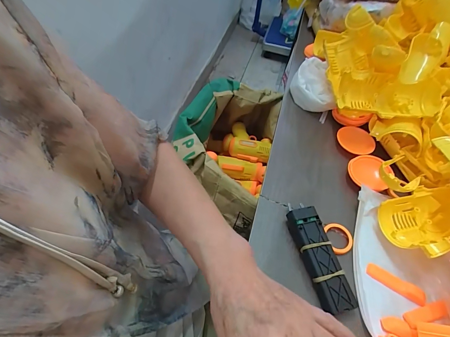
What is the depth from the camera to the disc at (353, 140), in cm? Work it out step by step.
Edge pixels: (337, 131), (374, 150)
Real size parallel to the image plane: about 6.2 cm
Size in pixels = sqrt((374 - 337)^2 + (150 - 131)^2) = 42 px
Focal length: about 270 px
Depth = focal length * real size / size in pixels = 270 * 6.2 / 42 = 39.9 cm
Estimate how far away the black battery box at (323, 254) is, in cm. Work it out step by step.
Edge pixels: (296, 208), (342, 312)
Real size parallel to the image plane: about 12.3 cm
Size in pixels = sqrt((342 - 296)^2 + (312 - 208)^2) = 114 px
Depth = focal length * real size / size in pixels = 270 * 12.3 / 114 = 29.1 cm
